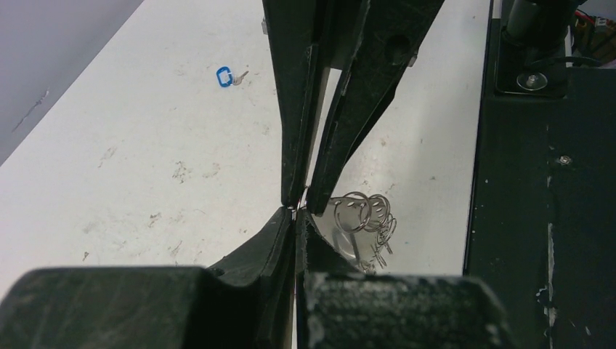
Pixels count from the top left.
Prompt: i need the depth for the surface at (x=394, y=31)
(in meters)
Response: About 0.100 m

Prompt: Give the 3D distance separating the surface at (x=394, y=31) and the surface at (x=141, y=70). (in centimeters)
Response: About 59.0 cm

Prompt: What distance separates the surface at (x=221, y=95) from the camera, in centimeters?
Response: About 48.0 cm

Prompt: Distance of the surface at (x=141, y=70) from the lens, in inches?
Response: About 22.3 in

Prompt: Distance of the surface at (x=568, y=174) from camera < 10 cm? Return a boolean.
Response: False

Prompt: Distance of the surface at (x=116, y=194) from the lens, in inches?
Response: About 16.8 in

